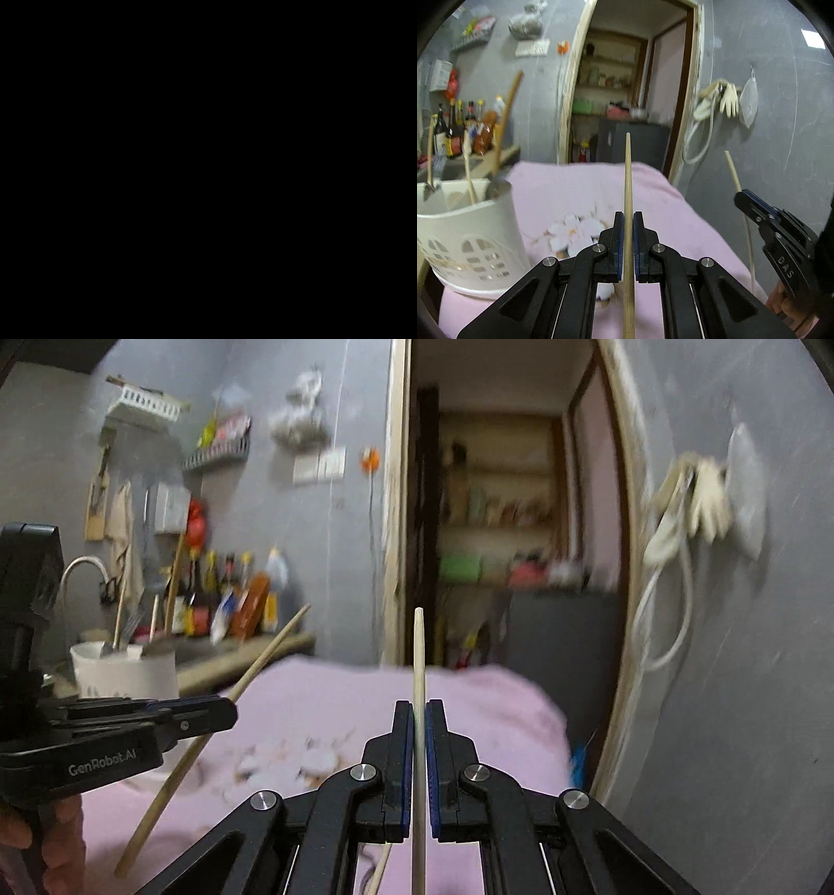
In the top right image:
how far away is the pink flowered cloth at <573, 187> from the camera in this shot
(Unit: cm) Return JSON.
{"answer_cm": 38.0}
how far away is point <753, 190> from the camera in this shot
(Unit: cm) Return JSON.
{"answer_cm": 59.1}
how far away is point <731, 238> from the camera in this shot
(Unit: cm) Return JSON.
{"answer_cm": 68.9}
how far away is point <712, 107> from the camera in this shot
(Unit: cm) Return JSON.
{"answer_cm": 72.6}
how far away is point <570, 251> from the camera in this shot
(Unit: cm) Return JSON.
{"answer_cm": 20.7}
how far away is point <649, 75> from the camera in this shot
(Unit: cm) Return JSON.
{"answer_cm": 171.7}
